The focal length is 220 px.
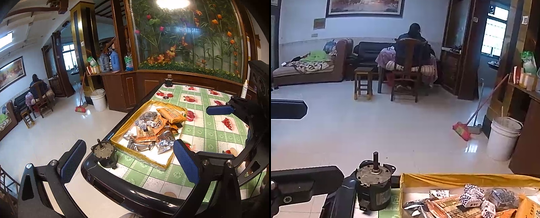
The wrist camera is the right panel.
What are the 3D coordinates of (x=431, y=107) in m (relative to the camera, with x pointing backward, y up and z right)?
(-3.250, 0.024, 0.384)

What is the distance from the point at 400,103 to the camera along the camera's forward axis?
10.928 feet

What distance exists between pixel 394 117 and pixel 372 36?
293.7cm

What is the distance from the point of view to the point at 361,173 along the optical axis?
1.067 ft

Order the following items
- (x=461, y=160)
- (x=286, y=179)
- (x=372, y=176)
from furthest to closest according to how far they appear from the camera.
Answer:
(x=461, y=160) > (x=372, y=176) > (x=286, y=179)

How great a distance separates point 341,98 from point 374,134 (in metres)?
1.40

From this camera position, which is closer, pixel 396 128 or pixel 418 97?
pixel 396 128

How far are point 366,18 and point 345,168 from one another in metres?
4.15

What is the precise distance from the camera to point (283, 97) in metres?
3.59

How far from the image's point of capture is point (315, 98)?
3.40 metres

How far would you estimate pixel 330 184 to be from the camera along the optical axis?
0.389 ft

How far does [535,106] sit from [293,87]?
4.42 m

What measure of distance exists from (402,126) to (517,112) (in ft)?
4.30

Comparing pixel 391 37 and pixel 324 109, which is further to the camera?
pixel 391 37

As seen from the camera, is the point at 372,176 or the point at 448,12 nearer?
the point at 372,176

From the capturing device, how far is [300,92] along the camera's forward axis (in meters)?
3.81

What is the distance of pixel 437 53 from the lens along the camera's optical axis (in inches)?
200.86

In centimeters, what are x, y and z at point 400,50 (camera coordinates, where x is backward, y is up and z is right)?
(-319.9, 89.5, -9.4)

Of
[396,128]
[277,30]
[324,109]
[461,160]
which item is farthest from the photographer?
[277,30]

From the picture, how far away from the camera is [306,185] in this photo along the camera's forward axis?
0.10 m

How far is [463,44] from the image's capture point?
12.376ft

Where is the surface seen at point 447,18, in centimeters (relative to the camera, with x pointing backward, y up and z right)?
(-484.3, 225.9, 93.4)

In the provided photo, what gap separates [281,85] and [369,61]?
2.03 m
